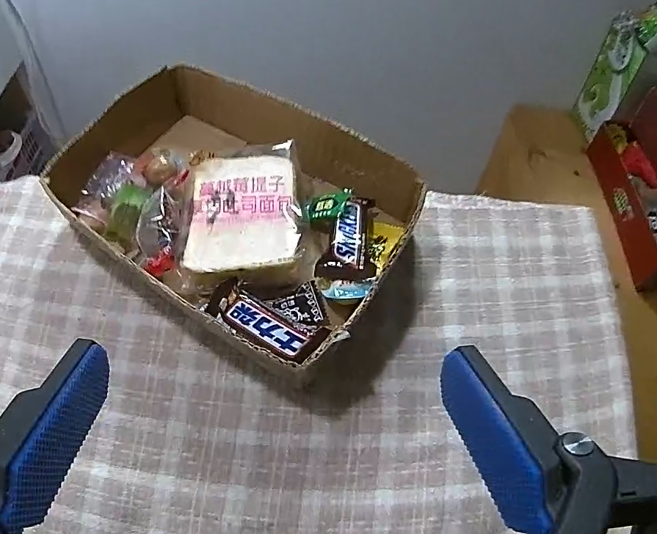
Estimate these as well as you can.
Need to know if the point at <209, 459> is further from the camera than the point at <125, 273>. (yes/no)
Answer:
no
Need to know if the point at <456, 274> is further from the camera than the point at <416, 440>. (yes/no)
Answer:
yes
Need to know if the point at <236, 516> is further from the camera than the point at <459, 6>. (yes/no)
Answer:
no
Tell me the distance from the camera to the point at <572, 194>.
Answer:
706 millimeters
